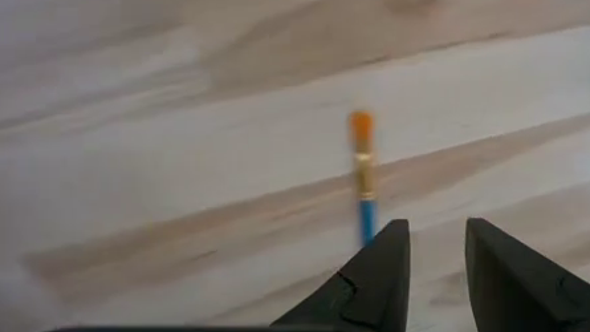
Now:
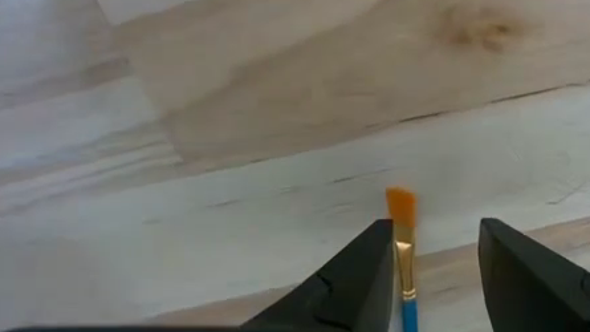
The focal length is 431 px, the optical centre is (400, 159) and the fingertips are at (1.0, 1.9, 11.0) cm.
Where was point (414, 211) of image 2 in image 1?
[372, 129]
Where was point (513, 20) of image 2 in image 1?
out of view
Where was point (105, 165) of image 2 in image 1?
[156, 92]
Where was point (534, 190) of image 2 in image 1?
[454, 116]
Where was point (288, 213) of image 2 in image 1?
[283, 130]
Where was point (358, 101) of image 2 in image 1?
[336, 48]
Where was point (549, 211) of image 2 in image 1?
[464, 132]
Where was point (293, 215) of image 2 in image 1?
[286, 133]
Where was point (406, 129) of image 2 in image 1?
[368, 68]
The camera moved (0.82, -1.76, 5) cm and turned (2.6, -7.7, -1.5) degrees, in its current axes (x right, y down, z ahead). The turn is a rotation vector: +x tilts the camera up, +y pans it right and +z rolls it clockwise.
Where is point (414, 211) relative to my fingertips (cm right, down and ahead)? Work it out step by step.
Same point in image 1: (372, 129)
Lens distortion: small
Corrected for the turn = (372, 129) rotated by (-2.6, 7.7, 1.5) degrees = (431, 149)
Parallax in y = 149 - 211 = -62 px
Pixels from centre = 149 - 159 = -10 px
Depth = (focal length * move down - pixels from centre * move ahead) / parallax = (431 * (-1.76) - (-10) * 5) / (-62) = (-758.56 - (-50)) / (-62) = -708.56 / (-62) = 11.4 cm
Right of the camera = (x - centre x) * depth / focal length = (414 - 400) * 11.4 / 431 = 0.4 cm
Down from the camera = (y - centre y) * depth / focal length = (211 - 159) * 11.4 / 431 = 1.4 cm
Offset = (right, down, depth) - fingertips = (0.4, 1.4, 11.4) - (1.0, 1.9, 11.0) = (-0.6, -0.5, 0.4) cm
Between the fingers? maybe
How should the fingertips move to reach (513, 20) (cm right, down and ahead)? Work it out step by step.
Same point in image 1: out of view, so can't triangulate
Depth: about 9.0 cm
Right of the camera = (x - centre x) * depth / focal length = (513 - 400) * 9.0 / 431 = 2.4 cm
Down from the camera = (y - centre y) * depth / focal length = (20 - 159) * 9.0 / 431 = -2.9 cm
Offset = (right, down, depth) - fingertips = (2.4, -2.9, 9.0) - (1.0, 1.9, 11.0) = (1.4, -4.8, -2.0) cm
Between the fingers? no
